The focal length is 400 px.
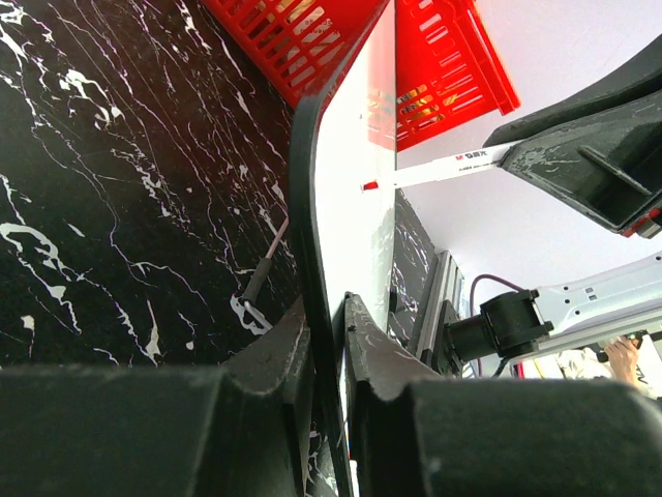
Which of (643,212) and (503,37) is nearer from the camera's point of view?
(643,212)

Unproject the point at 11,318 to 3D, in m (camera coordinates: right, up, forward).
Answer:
(-0.149, -0.031, 0.185)

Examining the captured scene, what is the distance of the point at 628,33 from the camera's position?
25.56 inches

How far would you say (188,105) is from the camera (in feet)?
1.189

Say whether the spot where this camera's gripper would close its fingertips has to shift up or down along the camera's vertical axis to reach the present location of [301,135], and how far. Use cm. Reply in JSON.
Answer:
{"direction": "up", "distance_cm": 4.6}

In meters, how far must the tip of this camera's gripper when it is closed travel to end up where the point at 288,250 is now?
0.253

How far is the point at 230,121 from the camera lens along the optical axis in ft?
1.335

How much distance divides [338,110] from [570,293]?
1.752ft

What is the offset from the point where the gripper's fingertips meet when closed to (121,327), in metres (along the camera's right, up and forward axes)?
(-0.117, -0.023, 0.076)

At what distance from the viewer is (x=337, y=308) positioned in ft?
0.390

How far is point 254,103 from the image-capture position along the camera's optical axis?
0.466 m

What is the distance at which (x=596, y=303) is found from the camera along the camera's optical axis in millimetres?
519

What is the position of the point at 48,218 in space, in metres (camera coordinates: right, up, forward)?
(-0.155, 0.018, 0.218)

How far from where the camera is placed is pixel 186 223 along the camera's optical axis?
0.986ft

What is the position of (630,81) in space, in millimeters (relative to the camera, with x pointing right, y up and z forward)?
(144, 83, 193)

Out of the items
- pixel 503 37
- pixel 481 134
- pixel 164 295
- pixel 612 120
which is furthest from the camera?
pixel 481 134

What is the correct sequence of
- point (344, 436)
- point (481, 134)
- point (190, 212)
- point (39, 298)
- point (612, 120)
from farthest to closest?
point (481, 134)
point (190, 212)
point (39, 298)
point (612, 120)
point (344, 436)

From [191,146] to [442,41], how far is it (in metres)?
0.302

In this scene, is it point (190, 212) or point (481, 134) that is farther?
point (481, 134)

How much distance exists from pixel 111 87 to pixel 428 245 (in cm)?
64.4

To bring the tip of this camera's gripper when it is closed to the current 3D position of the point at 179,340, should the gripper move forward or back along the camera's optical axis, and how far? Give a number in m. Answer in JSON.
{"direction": "forward", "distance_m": 0.104}

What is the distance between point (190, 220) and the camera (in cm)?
30.5

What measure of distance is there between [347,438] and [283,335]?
0.038m

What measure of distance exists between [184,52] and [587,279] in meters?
0.560

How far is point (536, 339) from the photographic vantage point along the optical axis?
0.547 m

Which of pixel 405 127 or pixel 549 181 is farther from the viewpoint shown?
pixel 405 127

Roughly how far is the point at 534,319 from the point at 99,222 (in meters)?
0.531
